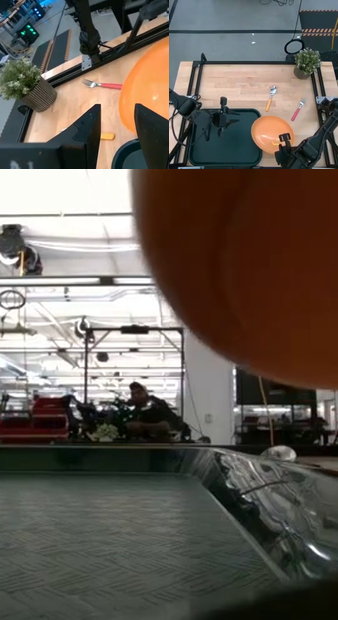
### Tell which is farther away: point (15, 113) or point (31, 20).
Point (31, 20) sits farther back.

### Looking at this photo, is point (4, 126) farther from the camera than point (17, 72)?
Yes.

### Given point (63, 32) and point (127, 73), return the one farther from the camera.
Point (63, 32), I'd say.

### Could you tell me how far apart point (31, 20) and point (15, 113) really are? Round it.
Around 3.8 m, point to point.

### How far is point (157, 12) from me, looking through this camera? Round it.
0.2 m from the camera.

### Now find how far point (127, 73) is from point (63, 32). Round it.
roughly 3.4 m

